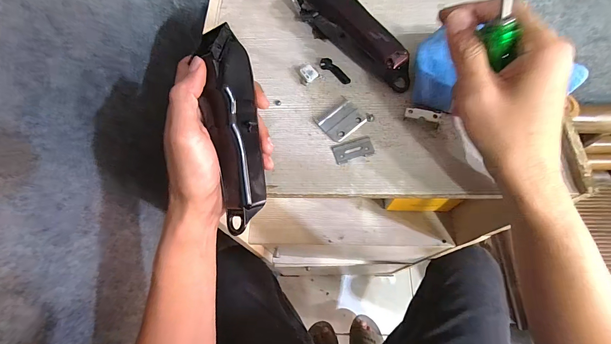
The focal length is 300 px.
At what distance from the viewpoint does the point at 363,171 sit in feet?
0.986

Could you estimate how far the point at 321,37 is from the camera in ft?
1.215

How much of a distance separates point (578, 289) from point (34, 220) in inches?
19.16

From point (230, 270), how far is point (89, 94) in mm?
412

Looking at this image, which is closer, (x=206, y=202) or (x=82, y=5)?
(x=206, y=202)

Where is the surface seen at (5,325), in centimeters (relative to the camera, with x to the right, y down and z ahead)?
(-27.2, 13.9, 27.1)

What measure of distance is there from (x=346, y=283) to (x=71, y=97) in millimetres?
982

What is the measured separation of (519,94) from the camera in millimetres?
204

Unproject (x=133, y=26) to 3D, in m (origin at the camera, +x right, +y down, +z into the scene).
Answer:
(-0.261, -0.221, 0.455)

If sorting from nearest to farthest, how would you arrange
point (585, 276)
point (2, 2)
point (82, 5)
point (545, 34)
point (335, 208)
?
1. point (545, 34)
2. point (585, 276)
3. point (2, 2)
4. point (82, 5)
5. point (335, 208)

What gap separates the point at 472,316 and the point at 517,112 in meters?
0.453

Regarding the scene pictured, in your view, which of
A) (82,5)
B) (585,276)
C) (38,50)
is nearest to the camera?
(585,276)

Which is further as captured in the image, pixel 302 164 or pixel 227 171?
pixel 302 164

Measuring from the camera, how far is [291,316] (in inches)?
27.35

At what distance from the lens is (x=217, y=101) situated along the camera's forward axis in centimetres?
24.8

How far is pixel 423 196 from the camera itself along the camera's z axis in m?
0.291

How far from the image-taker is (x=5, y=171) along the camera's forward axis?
0.884 feet

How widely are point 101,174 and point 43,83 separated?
0.121 metres

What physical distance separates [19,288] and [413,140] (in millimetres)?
412

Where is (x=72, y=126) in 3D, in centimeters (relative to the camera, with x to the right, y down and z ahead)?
(-26.5, -5.2, 34.0)

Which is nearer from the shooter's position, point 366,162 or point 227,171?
point 227,171

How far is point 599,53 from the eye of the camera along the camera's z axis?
548 millimetres

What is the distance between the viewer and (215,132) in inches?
10.10
